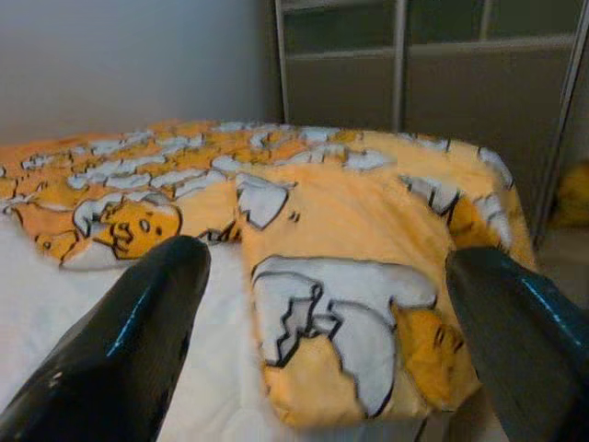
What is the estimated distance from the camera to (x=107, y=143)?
3.697 feet

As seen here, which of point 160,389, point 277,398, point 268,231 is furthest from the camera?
point 268,231

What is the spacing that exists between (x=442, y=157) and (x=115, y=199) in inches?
26.80

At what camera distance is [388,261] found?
48.6 centimetres

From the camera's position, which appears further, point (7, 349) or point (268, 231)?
point (268, 231)

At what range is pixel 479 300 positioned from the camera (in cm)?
8.5

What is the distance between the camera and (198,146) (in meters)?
1.009

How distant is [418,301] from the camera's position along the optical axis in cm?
46.7

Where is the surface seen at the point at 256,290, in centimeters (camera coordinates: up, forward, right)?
(-7.7, 41.9, -4.6)

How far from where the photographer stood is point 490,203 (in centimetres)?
67.5

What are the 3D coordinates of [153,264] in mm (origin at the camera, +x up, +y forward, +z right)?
(-9, 81, -31)

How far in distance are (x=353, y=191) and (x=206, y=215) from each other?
22.7cm

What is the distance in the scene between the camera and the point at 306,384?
0.342 meters

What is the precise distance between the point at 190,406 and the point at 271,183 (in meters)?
0.375

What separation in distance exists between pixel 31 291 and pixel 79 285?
59 millimetres

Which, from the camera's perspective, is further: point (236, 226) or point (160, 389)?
point (236, 226)

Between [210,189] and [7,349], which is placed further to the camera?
[210,189]

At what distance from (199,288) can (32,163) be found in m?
1.109

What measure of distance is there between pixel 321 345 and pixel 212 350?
108 millimetres

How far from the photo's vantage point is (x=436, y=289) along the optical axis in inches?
19.28

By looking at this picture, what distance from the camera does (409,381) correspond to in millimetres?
425

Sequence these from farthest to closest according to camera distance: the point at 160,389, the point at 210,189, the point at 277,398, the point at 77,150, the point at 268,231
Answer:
the point at 77,150
the point at 210,189
the point at 268,231
the point at 277,398
the point at 160,389

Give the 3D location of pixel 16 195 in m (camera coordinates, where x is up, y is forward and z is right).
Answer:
(0.055, 0.788, -0.597)
